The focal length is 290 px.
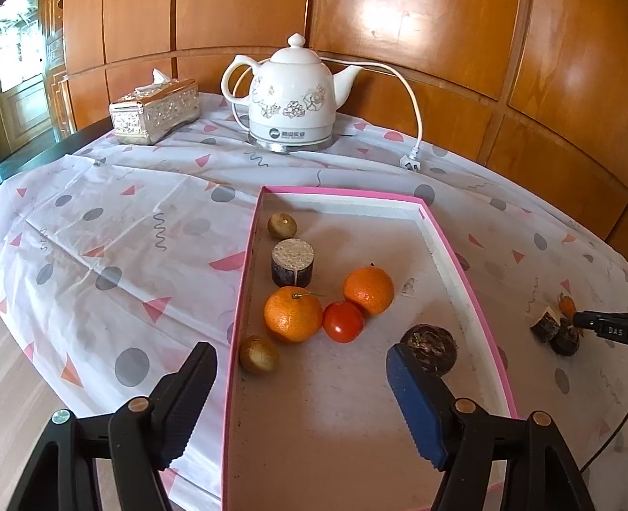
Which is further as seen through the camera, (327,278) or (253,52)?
(253,52)

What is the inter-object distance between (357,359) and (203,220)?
0.218 metres

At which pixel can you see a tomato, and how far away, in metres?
(343,321), 0.195 metres

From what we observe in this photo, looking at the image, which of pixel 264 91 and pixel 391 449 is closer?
pixel 391 449

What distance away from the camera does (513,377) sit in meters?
0.196

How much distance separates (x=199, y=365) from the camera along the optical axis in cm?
9.0

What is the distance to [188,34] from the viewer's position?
511mm

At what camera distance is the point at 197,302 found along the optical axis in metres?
0.221

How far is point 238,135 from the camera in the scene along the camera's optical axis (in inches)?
19.23

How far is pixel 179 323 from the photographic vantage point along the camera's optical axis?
0.203m

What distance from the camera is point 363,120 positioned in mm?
517

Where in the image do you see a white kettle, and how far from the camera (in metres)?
[289,100], 0.391 metres

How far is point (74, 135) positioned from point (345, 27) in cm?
72.9

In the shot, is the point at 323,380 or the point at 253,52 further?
the point at 253,52

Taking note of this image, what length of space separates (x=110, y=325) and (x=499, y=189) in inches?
23.33

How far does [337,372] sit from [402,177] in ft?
0.915

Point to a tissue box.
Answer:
[155,112]

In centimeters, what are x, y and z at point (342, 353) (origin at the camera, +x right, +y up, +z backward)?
(2.1, -7.1, -20.1)

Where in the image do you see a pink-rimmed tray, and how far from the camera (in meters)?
[462, 282], 0.233 meters

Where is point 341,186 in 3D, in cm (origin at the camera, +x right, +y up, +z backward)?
(3.6, 8.9, -36.6)

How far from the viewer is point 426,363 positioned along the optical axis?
0.177m
